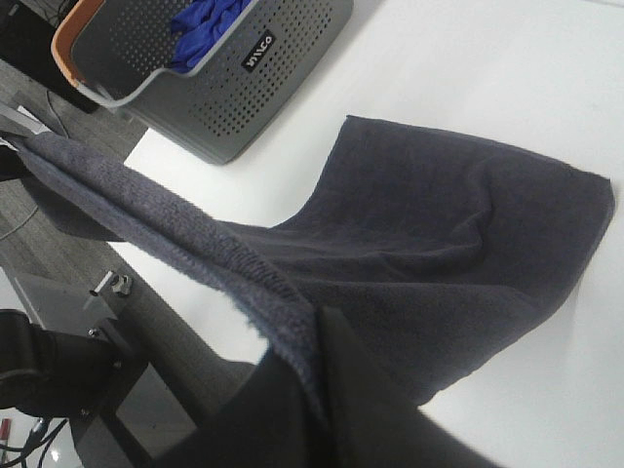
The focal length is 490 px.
the table @ (508,58) distance from lens (centimetres)	56.3
distance from the cloth @ (439,223) to the grey perforated basket @ (254,68) (centimetres)	29.4
farther from camera (the grey perforated basket @ (254,68) vs the cloth @ (439,223))	grey perforated basket
foreground pick, pixel (5,298) vs pixel (311,36)	pixel (311,36)
pixel (543,335)-pixel (466,97) closer to camera	pixel (543,335)
real distance pixel (263,111) to the table @ (508,58) (centimetres)	30.5
pixel (263,111) depth (centimetres)	65.1
